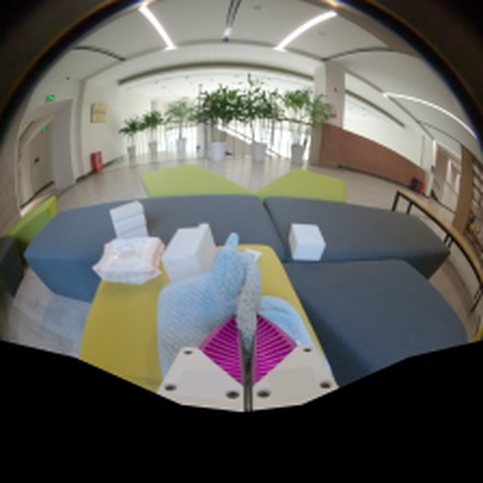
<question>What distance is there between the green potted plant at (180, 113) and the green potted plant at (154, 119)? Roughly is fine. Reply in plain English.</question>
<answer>The green potted plant at (180, 113) and the green potted plant at (154, 119) sit about 35 inches from each other.</answer>
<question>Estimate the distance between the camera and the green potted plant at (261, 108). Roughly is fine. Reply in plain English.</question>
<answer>The image puts the green potted plant at (261, 108) at a depth of 125 inches.</answer>
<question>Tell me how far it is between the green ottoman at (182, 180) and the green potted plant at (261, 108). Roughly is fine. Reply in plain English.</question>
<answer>Going straight from the green ottoman at (182, 180) to the green potted plant at (261, 108) covers 128 inches.</answer>
